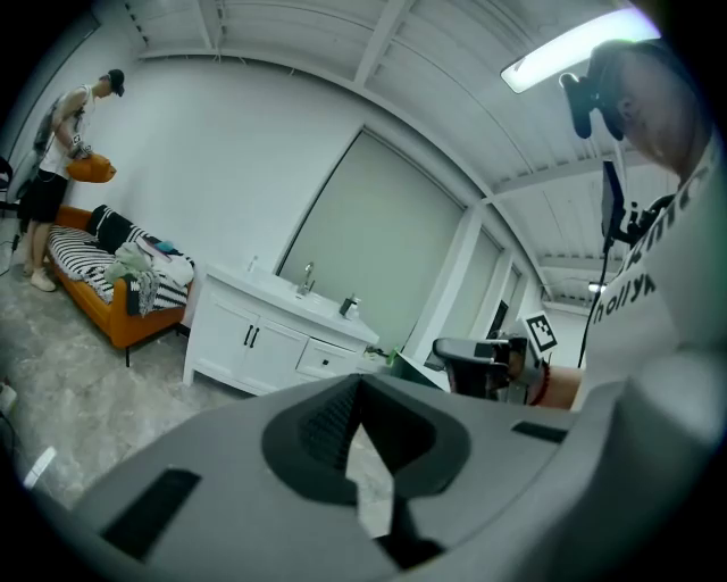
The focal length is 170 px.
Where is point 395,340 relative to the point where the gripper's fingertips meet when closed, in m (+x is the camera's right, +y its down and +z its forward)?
(0.372, 0.540, 1.861)

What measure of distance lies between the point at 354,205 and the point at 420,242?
0.86 meters

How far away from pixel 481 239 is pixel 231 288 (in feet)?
9.79

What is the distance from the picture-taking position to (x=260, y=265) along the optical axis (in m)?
1.20

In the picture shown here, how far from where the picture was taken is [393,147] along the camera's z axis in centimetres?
160.2

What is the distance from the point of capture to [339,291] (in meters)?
1.66

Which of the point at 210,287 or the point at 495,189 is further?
the point at 495,189

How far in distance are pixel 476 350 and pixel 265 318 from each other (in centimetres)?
92.4

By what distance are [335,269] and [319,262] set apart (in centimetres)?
16.9

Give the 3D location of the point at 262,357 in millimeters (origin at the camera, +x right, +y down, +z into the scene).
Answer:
(-565, 375, 844)

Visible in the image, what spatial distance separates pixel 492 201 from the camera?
1824 millimetres

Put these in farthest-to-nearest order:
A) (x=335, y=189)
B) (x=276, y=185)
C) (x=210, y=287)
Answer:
(x=335, y=189)
(x=276, y=185)
(x=210, y=287)

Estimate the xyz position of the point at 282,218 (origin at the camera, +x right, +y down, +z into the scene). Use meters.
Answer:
(-0.638, -0.563, 1.208)

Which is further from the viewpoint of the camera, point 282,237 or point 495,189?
point 495,189

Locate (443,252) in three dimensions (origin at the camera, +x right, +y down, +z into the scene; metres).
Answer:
(1.011, -0.479, 2.031)

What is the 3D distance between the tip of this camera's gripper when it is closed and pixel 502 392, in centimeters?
21.7

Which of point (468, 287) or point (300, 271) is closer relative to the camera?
point (300, 271)

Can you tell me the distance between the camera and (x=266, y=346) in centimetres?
84.4

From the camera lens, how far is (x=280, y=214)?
3.924 ft

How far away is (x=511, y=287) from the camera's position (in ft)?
9.04

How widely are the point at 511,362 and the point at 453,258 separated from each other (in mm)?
2052

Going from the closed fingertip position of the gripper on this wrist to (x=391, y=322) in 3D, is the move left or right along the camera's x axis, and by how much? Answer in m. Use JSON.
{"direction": "right", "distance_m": 0.304}

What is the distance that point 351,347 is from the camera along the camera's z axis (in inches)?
39.55

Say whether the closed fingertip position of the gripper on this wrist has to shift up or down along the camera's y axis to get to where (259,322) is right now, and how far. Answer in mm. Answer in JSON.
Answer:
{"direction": "down", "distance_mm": 115}

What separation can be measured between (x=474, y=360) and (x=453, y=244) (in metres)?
2.21

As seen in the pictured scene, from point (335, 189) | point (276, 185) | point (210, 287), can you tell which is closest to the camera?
point (210, 287)

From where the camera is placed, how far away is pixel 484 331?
2272mm
